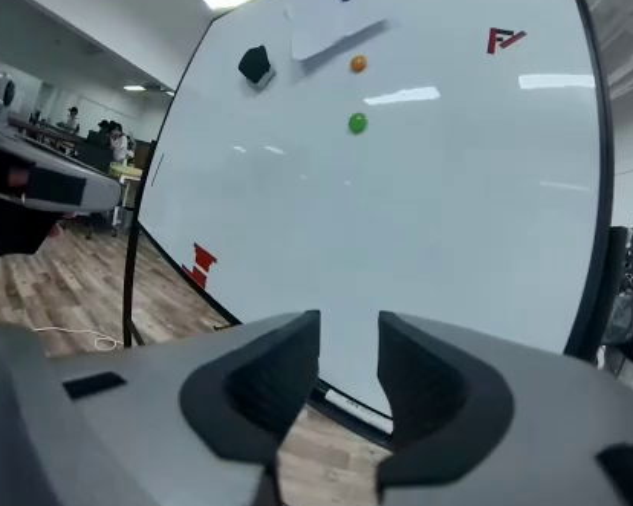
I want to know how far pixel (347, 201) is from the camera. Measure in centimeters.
The camera is 31.9 centimeters from pixel (347, 201).
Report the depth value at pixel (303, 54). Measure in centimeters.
Roughly 33.3 centimeters.
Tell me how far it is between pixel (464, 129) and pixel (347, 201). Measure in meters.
My estimate is 0.186 meters.
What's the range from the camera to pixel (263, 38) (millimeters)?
Roughly 442 millimeters from the viewpoint.
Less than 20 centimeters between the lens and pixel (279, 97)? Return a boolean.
false
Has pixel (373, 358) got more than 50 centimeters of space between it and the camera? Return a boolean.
false
